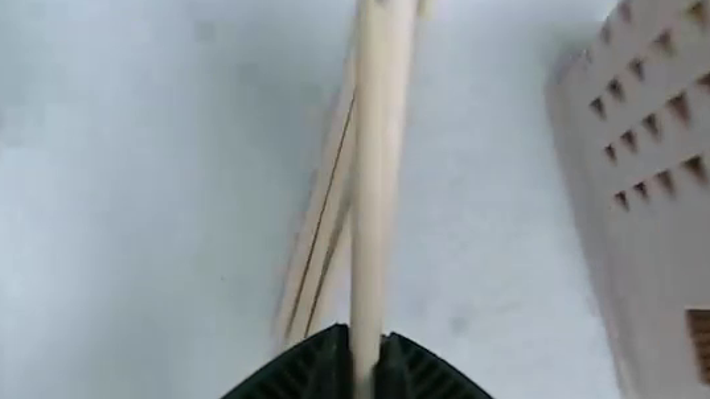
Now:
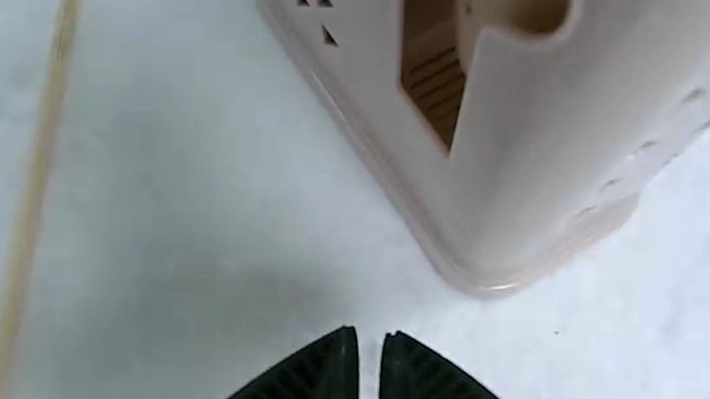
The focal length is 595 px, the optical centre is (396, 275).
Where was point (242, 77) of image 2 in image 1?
[511, 160]
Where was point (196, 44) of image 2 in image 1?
[480, 114]
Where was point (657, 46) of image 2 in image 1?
out of view
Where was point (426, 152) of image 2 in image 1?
[677, 351]
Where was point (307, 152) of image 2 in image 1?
[546, 249]
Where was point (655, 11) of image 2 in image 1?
out of view
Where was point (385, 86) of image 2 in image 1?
[668, 292]
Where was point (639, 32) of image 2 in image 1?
out of view
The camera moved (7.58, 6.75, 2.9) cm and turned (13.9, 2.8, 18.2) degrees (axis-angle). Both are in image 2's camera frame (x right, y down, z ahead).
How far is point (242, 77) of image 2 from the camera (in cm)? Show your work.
Same point in image 1: (511, 160)
Lens distortion: small
With the camera's turn undone = (511, 160) rotated by (-13.9, -2.8, -18.2) degrees = (461, 279)
Parallax in x = 461 - 242 = 219 px
Pixels from centre = 461 - 396 = 65 px
Depth = (focal length * move right - pixels from centre * move ahead) / parallax = (595 * 7.58 - 65 * 2.9) / 219 = (4510.1 - 188.5) / 219 = 4321.6 / 219 = 19.7 cm
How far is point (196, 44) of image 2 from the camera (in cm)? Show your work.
Same point in image 1: (480, 114)
Lens distortion: small
With the camera's turn undone = (480, 114) rotated by (-13.9, -2.8, -18.2) degrees = (418, 247)
Parallax in x = 418 - 196 = 222 px
Pixels from centre = 418 - 396 = 22 px
Depth = (focal length * move right - pixels from centre * move ahead) / parallax = (595 * 7.58 - 22 * 2.9) / 222 = (4510.1 - 63.8) / 222 = 4446.3 / 222 = 20.0 cm
